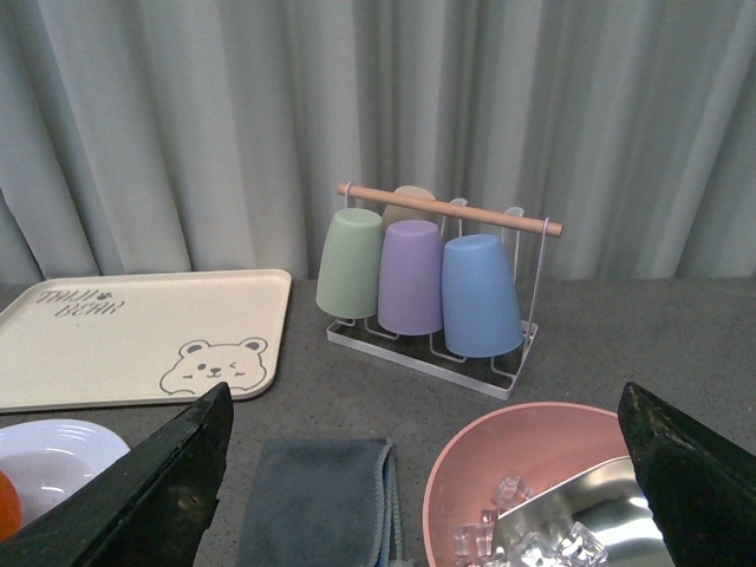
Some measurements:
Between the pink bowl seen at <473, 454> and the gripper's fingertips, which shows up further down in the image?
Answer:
The pink bowl seen at <473, 454>
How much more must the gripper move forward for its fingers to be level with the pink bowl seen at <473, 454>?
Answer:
Roughly 15.9 cm
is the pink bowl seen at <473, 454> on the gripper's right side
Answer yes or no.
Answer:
Yes
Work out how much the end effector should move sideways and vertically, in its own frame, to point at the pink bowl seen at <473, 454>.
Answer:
Right 6.0 cm / down 20.4 cm
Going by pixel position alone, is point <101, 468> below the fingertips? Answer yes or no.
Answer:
Yes
